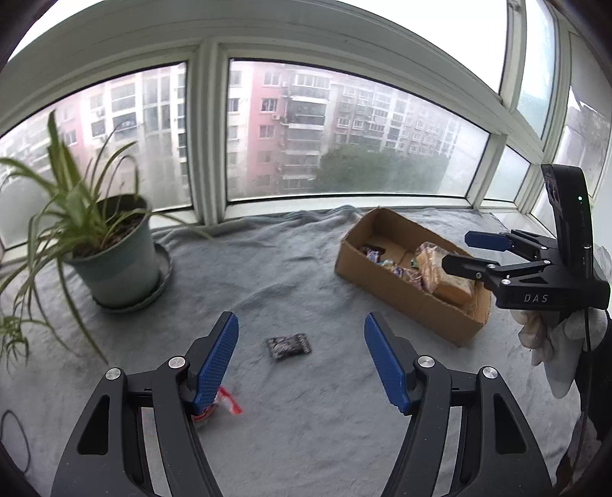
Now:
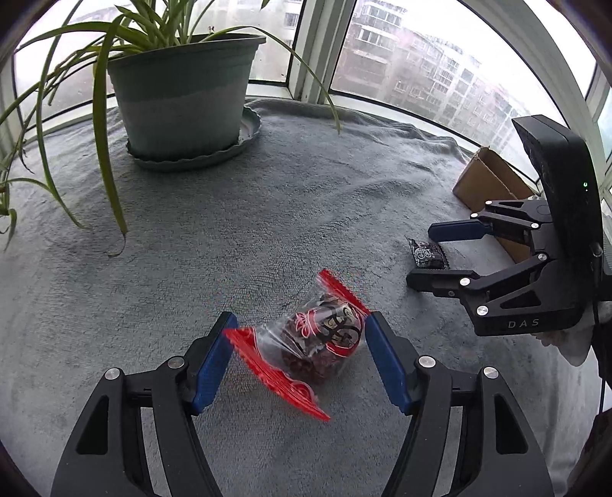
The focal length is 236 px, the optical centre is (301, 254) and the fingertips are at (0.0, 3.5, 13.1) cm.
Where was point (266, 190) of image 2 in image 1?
[178, 322]
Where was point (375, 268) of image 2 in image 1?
[246, 364]
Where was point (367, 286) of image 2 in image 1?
[239, 376]
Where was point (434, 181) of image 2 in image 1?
[315, 269]
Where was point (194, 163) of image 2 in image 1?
[135, 308]
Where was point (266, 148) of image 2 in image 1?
[177, 284]
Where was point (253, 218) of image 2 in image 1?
[172, 344]
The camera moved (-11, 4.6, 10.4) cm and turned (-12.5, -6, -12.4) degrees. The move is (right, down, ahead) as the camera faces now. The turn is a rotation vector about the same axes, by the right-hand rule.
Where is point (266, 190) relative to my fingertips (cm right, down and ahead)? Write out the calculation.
In image 1: (178, 322)
Lens distortion: too large to triangulate
Estimated depth ≈ 18.5 cm
Right of the camera ≈ -2.9 cm
Down from the camera ≈ -5.2 cm
From the fingertips = (right, down, depth) - fingertips = (-2.9, -5.2, 18.5) - (0.0, 3.5, 13.1) = (-2.9, -8.7, 5.4) cm
Would closing now pinch that exact spot? no
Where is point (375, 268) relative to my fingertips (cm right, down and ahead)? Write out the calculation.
In image 1: (246, 364)
Lens distortion: too large to triangulate
Estimated depth ≈ 16.3 cm
Right of the camera ≈ 5.3 cm
Down from the camera ≈ 1.0 cm
From the fingertips = (right, down, depth) - fingertips = (5.3, 1.0, 16.3) - (0.0, 3.5, 13.1) = (5.3, -2.5, 3.2) cm
Would closing now pinch that exact spot? no
